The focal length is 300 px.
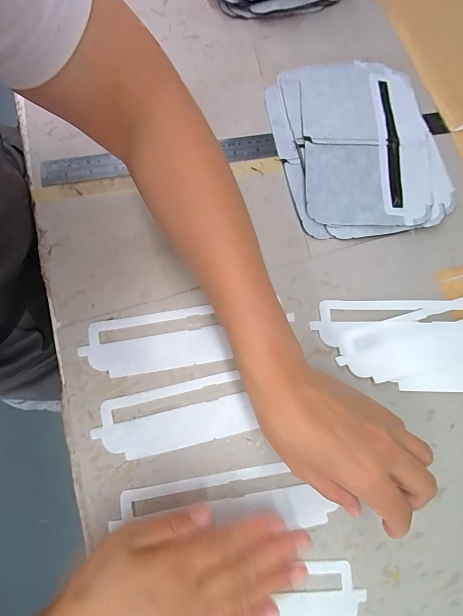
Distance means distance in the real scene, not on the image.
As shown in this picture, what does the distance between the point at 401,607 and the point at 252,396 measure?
8.64 inches

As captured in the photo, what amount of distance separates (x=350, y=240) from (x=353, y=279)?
41 millimetres

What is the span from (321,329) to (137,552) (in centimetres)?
21.9

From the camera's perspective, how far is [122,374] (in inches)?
10.55

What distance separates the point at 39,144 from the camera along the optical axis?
12.01 inches

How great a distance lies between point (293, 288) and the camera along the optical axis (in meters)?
0.296

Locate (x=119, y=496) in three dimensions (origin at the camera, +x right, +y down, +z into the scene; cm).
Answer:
(-9.3, 15.4, 24.9)

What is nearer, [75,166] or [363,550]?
[363,550]

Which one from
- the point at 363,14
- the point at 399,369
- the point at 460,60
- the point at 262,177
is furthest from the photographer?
the point at 460,60

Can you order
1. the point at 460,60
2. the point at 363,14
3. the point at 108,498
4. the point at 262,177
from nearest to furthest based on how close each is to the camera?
the point at 108,498, the point at 262,177, the point at 363,14, the point at 460,60

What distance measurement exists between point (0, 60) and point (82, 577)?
30.8cm

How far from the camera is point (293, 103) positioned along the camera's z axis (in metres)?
0.333

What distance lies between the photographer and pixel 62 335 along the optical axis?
27.1 cm

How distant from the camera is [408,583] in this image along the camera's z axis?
257 mm

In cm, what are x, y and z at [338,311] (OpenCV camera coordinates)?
(10.1, 0.3, 29.0)

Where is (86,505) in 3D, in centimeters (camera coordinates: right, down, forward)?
(-11.8, 16.1, 24.7)

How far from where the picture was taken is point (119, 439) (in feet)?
0.842

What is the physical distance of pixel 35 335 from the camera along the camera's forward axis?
0.361m

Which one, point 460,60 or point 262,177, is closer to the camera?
point 262,177

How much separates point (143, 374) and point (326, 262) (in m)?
0.206

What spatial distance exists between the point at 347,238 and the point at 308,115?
0.144m

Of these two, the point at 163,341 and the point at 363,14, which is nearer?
the point at 163,341

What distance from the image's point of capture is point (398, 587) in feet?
0.838
